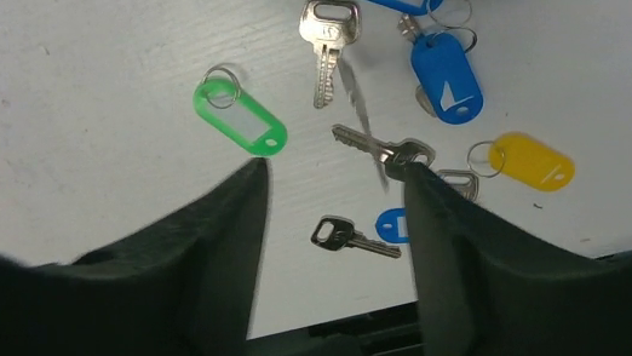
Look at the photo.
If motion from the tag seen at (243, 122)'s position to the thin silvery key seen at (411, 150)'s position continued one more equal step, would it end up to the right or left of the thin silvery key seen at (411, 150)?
Right
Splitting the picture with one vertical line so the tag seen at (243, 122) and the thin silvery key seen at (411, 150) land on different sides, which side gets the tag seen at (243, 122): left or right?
Left
